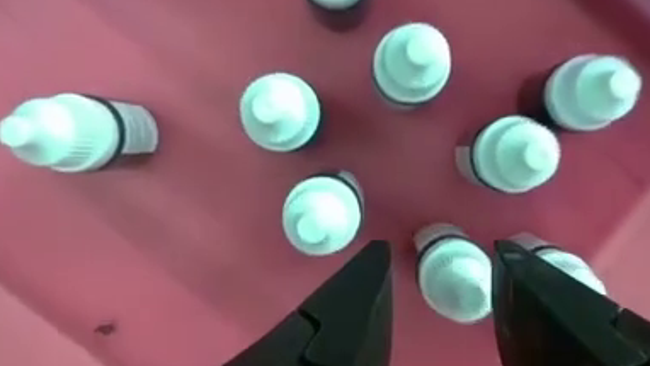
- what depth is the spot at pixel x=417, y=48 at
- Around 11 cm.
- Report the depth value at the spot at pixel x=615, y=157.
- Around 15 cm.
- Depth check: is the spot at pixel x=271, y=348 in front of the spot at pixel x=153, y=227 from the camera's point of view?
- Yes.
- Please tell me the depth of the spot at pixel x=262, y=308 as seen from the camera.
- Around 16 cm.
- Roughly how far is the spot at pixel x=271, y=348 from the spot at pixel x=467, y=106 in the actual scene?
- Around 11 cm.
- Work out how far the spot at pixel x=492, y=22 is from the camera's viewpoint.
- Around 15 cm.
